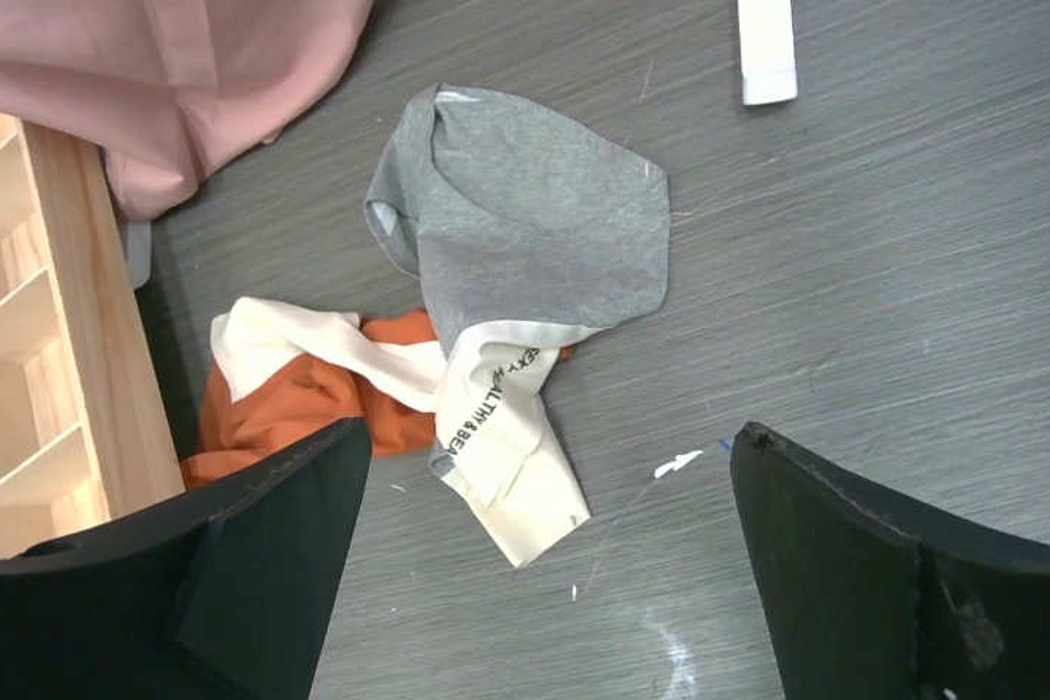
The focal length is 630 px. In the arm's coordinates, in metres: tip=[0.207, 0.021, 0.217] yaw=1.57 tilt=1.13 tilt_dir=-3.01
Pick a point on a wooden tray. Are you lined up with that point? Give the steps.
Wooden tray: at (60, 448)
Spot straight below the gripper: (655, 477)
Error right in the picture ~ -0.332 m
Error up in the picture ~ 0.017 m
Picture right, in the arm's axes = (cos(yaw), sin(yaw)) = (cos(1.57), sin(1.57)) = (0.001, 1.000)
Picture up, in the arm's axes = (-sin(yaw), cos(yaw)) = (-1.000, 0.001)
Move = error right * picture right + error up * picture up = -0.332 * (0.001, 1.000) + 0.017 * (-1.000, 0.001) = (-0.017, -0.332) m
Goal = tip + move = (0.207, 0.021) + (-0.017, -0.332) = (0.190, -0.311) m
Distance to move = sqrt((-0.017)**2 + (-0.332)**2) = 0.332 m
Lined up (within 0.02 m)? 0.332 >= 0.02, so no
